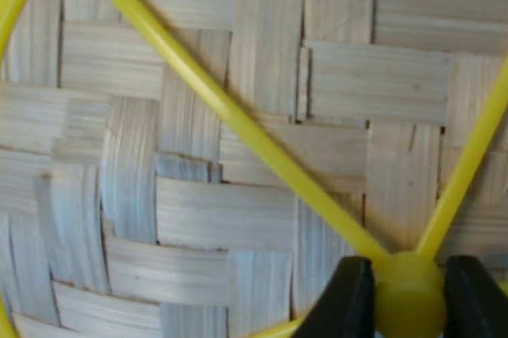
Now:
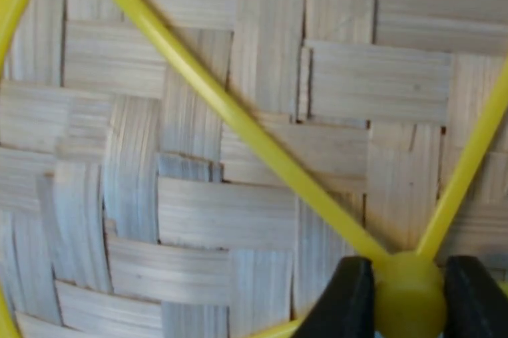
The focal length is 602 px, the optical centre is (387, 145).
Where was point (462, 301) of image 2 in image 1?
on the gripper
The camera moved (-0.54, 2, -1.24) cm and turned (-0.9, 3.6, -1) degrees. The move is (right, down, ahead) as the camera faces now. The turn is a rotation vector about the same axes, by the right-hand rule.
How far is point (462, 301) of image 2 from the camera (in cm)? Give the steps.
In image 1: it moves with the camera, so can't triangulate
Estimated depth ~ 9.7 cm
